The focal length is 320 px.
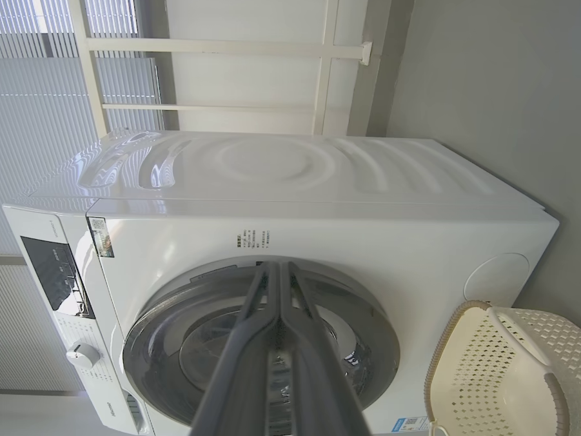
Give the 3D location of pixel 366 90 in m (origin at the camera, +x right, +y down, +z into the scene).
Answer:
(0.262, -0.439, 1.112)

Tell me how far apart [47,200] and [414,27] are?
43.10 inches

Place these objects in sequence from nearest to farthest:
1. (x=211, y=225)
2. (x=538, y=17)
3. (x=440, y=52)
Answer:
(x=211, y=225) → (x=538, y=17) → (x=440, y=52)

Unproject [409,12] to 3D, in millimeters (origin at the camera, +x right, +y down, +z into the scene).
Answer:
(376, -648, 1012)

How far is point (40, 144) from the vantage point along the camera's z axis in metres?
1.105

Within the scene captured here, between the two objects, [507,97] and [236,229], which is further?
[507,97]

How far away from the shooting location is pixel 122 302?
462 mm

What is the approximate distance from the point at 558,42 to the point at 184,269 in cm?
67.2

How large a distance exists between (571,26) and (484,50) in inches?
8.34

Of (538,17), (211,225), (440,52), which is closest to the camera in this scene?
(211,225)

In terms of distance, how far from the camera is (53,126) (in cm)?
108.3

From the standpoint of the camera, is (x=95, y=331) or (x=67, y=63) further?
(x=67, y=63)

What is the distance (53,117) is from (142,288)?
0.999m

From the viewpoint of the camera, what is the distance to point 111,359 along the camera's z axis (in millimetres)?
517

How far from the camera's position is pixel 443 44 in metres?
0.841

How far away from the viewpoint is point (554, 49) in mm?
516

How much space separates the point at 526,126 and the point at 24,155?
59.69 inches

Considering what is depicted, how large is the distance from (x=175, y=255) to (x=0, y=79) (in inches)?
45.15

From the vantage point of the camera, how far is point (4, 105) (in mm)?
1034

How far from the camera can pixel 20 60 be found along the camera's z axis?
97.9 cm

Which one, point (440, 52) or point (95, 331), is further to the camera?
point (440, 52)

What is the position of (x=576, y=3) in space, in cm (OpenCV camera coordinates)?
(42.6, -31.9, 47.2)

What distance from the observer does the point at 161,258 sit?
42.7cm
